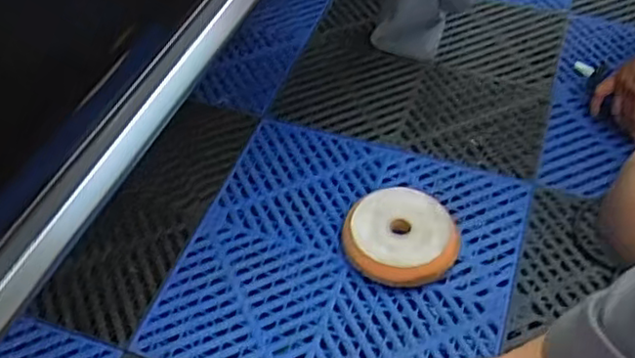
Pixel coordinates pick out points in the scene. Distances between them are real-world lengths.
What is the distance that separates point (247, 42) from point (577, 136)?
52.7 cm

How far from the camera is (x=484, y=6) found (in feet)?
3.72

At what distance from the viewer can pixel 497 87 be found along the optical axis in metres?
1.02

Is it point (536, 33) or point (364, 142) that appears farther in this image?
point (536, 33)

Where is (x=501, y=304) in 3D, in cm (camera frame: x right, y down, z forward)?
(21.7, 14.8, 79.4)

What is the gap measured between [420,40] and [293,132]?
0.29 metres

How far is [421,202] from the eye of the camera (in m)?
0.87

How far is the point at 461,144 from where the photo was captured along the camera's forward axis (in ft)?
3.14

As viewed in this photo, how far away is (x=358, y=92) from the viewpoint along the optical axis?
102.0cm

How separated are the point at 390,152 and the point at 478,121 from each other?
0.15 meters

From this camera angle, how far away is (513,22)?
3.651 ft

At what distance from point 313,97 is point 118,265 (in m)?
0.38

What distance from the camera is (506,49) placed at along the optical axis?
1.07 meters

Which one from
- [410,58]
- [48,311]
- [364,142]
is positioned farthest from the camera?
[410,58]

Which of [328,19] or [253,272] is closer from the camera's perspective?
[253,272]

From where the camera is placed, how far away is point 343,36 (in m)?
1.12

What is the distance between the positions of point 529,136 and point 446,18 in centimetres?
25.4

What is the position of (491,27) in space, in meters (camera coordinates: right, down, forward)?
(0.284, -0.246, 1.099)

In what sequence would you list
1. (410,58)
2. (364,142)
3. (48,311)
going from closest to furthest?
(48,311)
(364,142)
(410,58)

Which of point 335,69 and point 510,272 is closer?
point 510,272

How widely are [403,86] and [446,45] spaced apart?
0.12 m

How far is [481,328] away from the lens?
77.5 cm

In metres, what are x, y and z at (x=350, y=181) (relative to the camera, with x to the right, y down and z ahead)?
(0.045, 0.003, 0.917)
